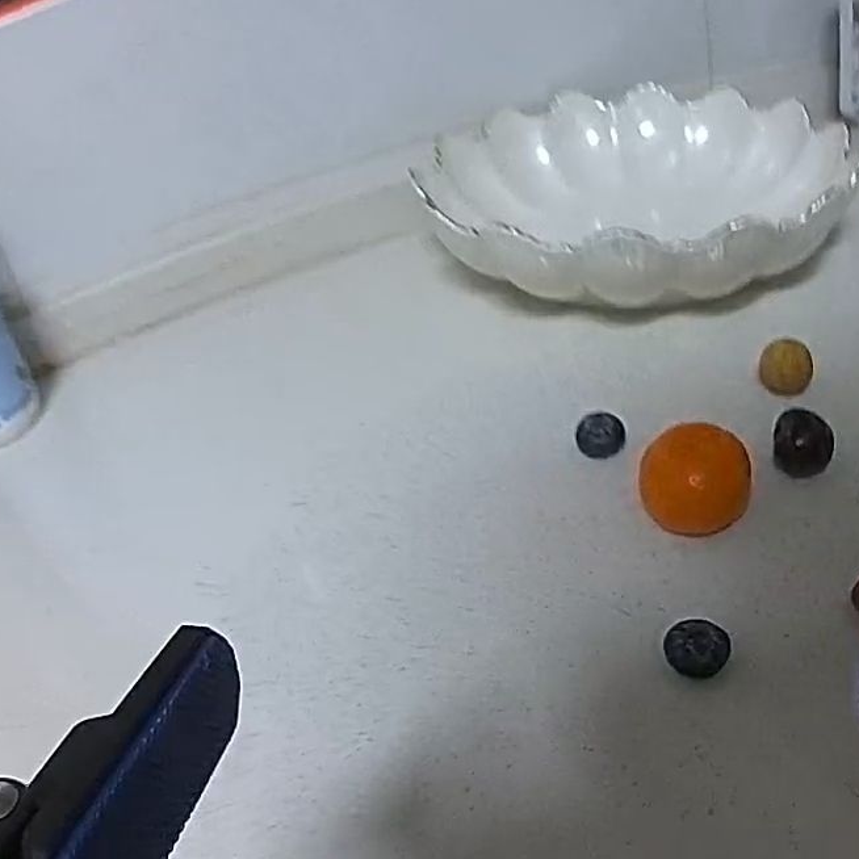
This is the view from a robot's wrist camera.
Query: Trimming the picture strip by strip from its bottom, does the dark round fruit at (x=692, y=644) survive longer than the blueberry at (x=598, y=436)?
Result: no
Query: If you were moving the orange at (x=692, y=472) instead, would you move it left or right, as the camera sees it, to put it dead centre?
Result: left
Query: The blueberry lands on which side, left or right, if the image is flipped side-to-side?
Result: left
